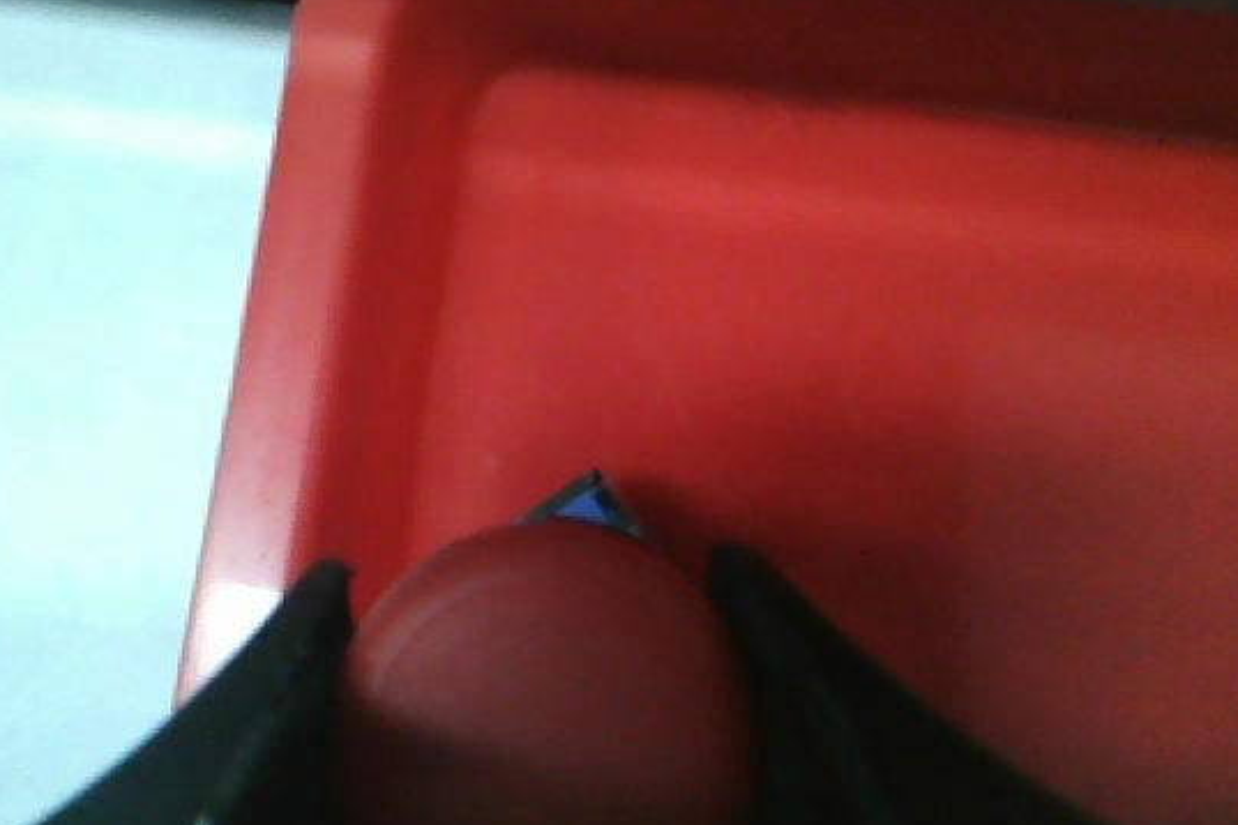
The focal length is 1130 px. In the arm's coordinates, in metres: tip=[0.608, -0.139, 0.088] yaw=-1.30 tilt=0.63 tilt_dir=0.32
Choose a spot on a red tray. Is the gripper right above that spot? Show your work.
Red tray: pixel (879, 266)
Going straight down, the gripper lands at: (541, 642)
Error right in the image ≈ 0.056 m
Error up in the image ≈ 0.058 m
Image right, in the arm's axes = (cos(yaw), sin(yaw)) = (cos(-1.30), sin(-1.30)) = (0.267, -0.964)
Image up, in the arm's axes = (-sin(yaw), cos(yaw)) = (0.964, 0.267)
Move = error right * image right + error up * image up = 0.056 * (0.267, -0.964) + 0.058 * (0.964, 0.267) = (0.071, -0.038) m
Target = tip + move = (0.608, -0.139) + (0.071, -0.038) = (0.679, -0.177) m
Length of the move = sqrt(0.071^2 + (-0.038)^2) = 0.081 m
Lined up (within 0.02 m)? 0.081 >= 0.02, so no
